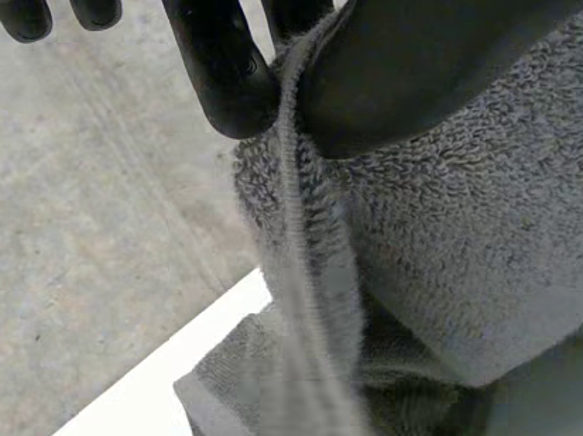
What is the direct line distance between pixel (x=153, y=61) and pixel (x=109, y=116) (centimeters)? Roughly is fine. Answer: That's roughly 9 cm.
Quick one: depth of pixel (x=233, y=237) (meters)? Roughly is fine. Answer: Somewhere near 0.74 m.
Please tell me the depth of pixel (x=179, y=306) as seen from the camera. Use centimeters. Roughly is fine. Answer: The depth is 70 cm.
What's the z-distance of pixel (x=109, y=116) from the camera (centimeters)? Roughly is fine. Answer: Looks like 66 cm.
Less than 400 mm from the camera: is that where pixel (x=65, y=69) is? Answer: no
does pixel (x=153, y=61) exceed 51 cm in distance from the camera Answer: yes
